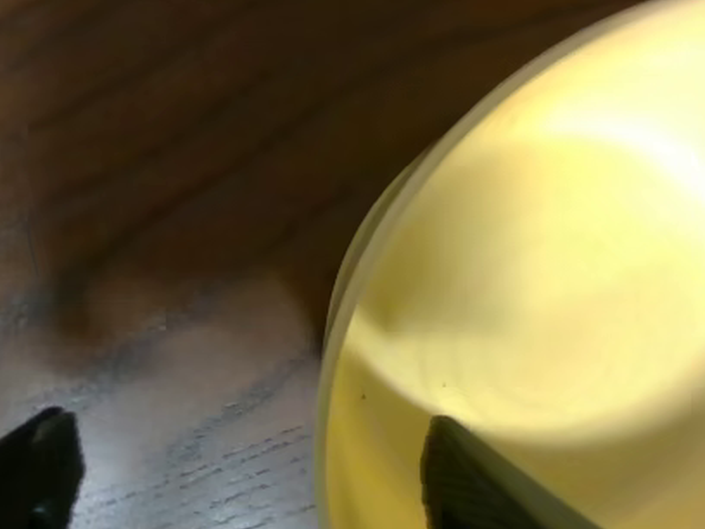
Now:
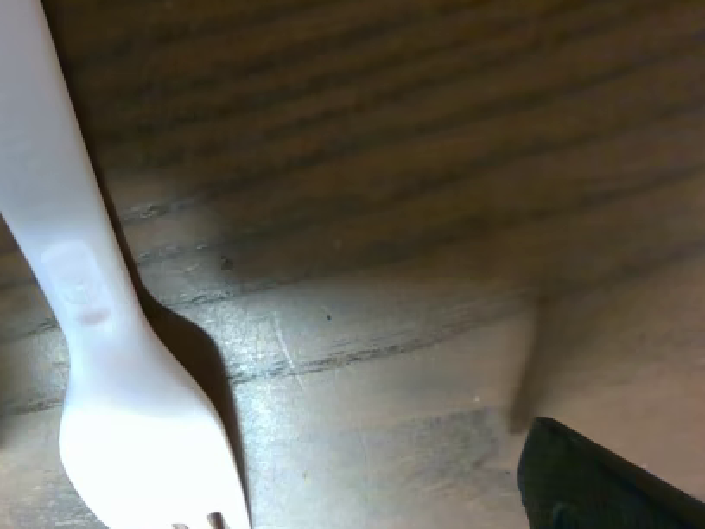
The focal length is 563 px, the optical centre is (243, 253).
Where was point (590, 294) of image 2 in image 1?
out of view
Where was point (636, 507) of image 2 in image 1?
on the gripper
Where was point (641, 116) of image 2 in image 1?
out of view
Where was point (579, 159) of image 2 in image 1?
out of view
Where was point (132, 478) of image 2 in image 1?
out of view
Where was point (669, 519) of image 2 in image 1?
on the gripper
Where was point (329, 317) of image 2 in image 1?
out of view
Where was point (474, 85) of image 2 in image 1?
out of view
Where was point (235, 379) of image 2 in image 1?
out of view
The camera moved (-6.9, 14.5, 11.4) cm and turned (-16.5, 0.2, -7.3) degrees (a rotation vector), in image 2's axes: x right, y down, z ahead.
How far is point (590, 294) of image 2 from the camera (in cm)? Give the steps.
Match in image 1: out of view, so can't triangulate
Estimated depth ≈ 8.9 cm
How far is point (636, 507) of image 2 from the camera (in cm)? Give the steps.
Match in image 1: it moves with the camera, so can't triangulate
Estimated depth ≈ 6.8 cm
